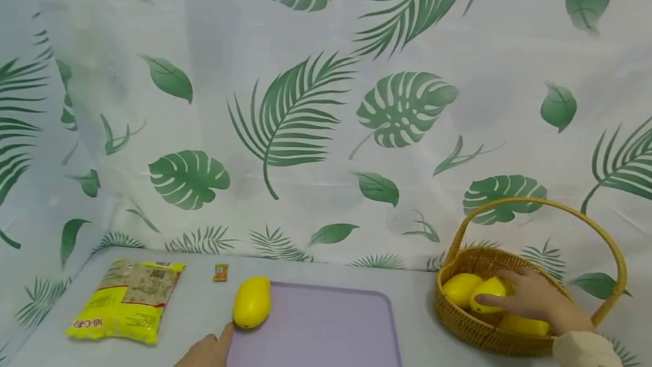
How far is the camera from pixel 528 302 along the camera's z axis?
53.4 centimetres

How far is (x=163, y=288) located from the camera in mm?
644

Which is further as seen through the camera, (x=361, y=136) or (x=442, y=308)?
(x=442, y=308)

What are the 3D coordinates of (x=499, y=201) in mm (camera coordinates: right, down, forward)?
(297, 36, 643)

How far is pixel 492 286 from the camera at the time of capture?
65.9 cm

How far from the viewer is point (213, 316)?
0.648m

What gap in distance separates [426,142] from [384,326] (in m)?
0.377

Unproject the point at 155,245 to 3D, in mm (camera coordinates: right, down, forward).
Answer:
(-374, 150, 761)

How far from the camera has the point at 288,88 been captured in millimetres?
559

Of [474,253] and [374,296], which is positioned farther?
[474,253]

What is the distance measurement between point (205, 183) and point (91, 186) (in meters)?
0.192

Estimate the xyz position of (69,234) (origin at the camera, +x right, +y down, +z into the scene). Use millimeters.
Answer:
(-474, 104, 632)

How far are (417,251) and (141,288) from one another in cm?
56.3

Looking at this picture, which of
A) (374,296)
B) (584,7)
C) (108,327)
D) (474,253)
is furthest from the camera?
(474,253)

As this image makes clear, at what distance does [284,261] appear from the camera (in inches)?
31.62

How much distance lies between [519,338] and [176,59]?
73.6 cm

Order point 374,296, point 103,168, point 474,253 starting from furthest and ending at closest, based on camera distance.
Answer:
point 474,253, point 374,296, point 103,168

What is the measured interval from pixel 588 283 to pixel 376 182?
0.464 m

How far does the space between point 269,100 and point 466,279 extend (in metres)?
0.533

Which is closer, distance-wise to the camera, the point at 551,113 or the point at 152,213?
the point at 551,113

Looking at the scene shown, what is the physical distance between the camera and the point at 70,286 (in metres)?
0.653

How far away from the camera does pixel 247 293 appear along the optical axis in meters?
0.635

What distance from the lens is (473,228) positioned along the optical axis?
0.775 m
